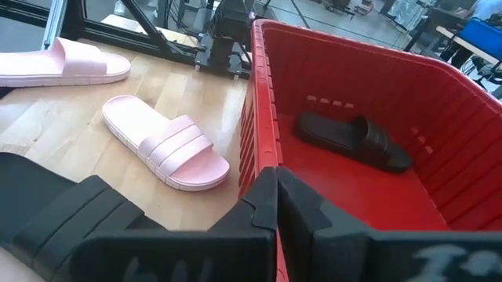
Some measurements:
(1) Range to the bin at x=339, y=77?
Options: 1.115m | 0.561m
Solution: 0.561m
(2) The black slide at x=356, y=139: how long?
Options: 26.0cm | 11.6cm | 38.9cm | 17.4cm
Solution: 26.0cm
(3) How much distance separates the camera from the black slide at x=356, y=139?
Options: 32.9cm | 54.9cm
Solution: 54.9cm
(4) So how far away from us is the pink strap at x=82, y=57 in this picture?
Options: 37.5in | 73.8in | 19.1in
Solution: 19.1in
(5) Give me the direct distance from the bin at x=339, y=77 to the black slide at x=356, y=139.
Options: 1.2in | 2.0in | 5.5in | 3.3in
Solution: 5.5in
